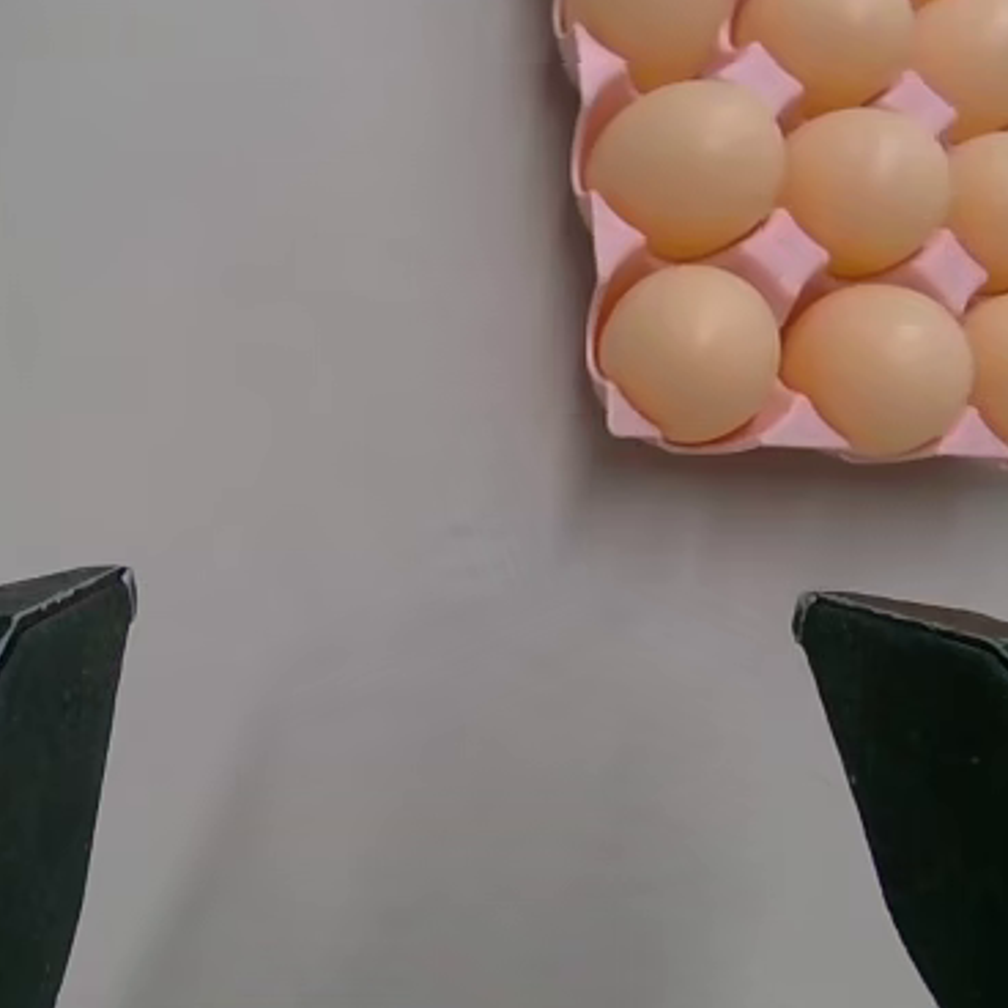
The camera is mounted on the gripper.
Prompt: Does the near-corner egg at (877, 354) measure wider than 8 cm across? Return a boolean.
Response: False

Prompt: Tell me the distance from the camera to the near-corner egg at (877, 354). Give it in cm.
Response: 23.4 cm

